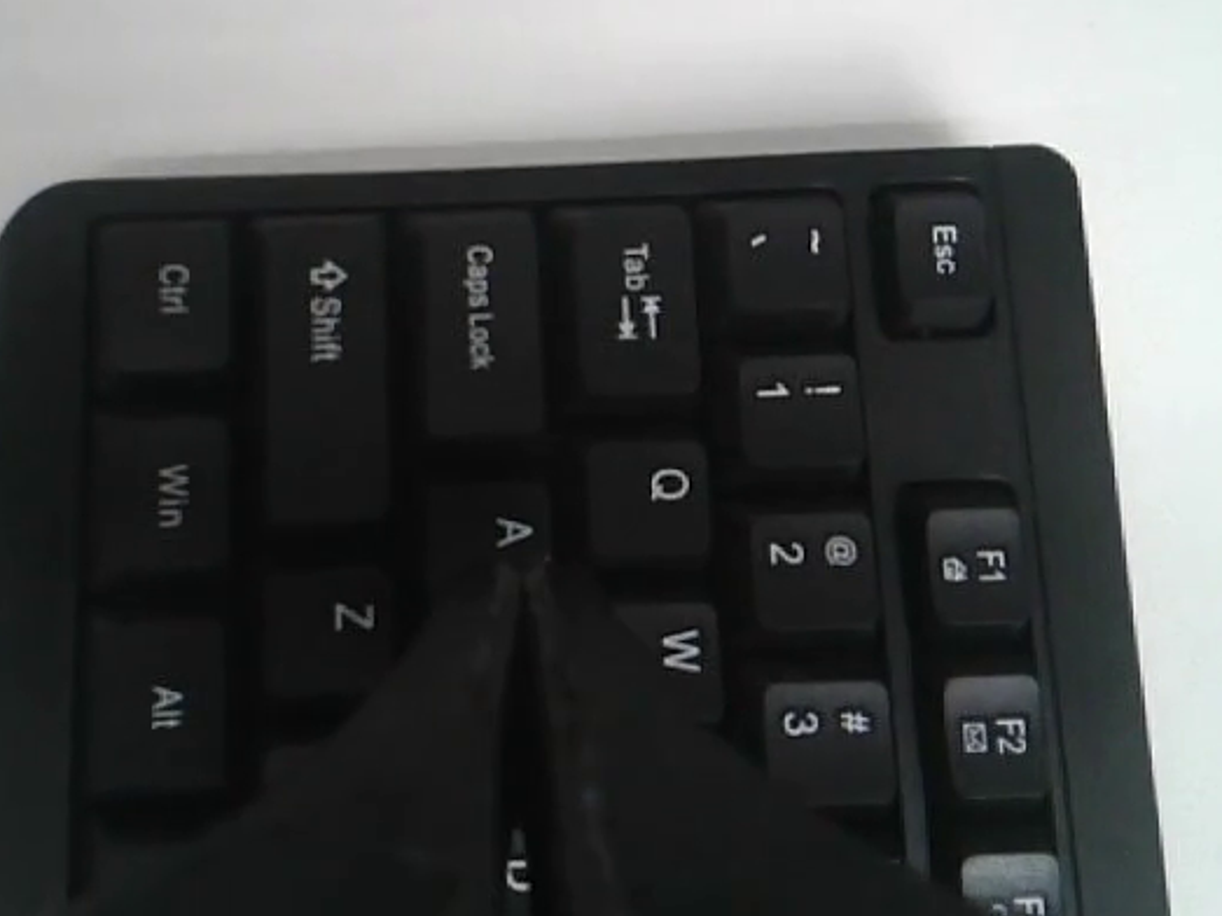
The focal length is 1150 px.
From this photo, how wide is the key @ (323, 325) in mm? Digits only.
15
Work out how far the key @ (323, 325) is from the camera's viewpoint. Use mm. Digits only.
137
The key @ (323, 325) — how long is it in mm? Digits only.
37
